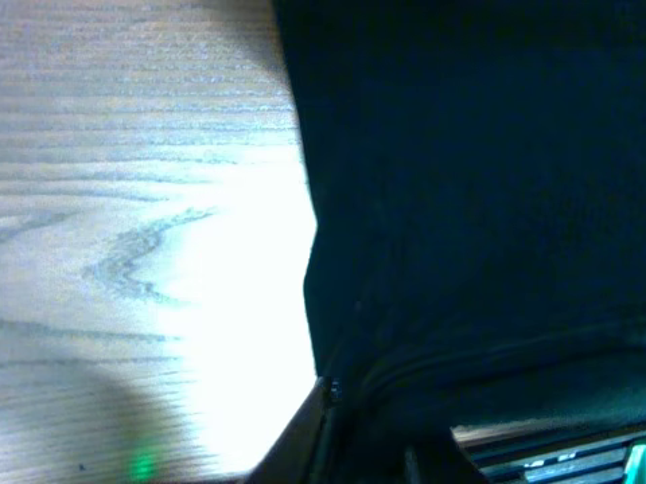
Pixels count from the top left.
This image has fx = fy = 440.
<question>Pixel (560,448) or pixel (63,445): which one is nearer the camera?
A: pixel (560,448)
B: pixel (63,445)</question>
<answer>B: pixel (63,445)</answer>
<question>Distance, pixel (588,46) to pixel (560,448)?
A: 27 cm
B: 14 cm</question>
<answer>A: 27 cm</answer>
<question>Please tell me the depth of pixel (27,199) as seen from the camera.
A: 44 cm
B: 10 cm
C: 94 cm
D: 21 cm</question>
<answer>D: 21 cm</answer>
<question>Pixel (216,74) and pixel (63,445): distance?
A: 47 cm
B: 16 cm
C: 23 cm
D: 33 cm</question>
<answer>C: 23 cm</answer>
<question>What margin of depth does pixel (498,445) have over pixel (150,171)?
A: 3 cm
B: 6 cm
C: 15 cm
D: 9 cm</question>
<answer>D: 9 cm</answer>
<question>Distance of pixel (216,74) from the lens?
A: 10 cm
B: 20 cm
C: 5 cm</question>
<answer>B: 20 cm</answer>
